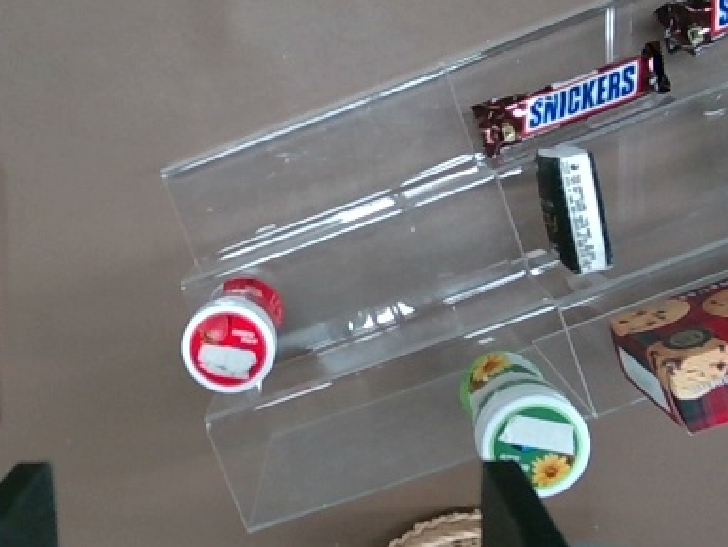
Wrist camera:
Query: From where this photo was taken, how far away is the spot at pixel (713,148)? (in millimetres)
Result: Maybe 574 mm.
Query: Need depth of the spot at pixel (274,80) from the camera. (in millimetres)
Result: The depth is 556 mm.
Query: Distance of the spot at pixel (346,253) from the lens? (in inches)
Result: 23.0 in or so.
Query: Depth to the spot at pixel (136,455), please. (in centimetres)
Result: It's roughly 61.8 cm from the lens.
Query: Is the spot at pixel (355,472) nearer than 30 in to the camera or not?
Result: Yes.
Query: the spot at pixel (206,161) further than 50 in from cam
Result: No.
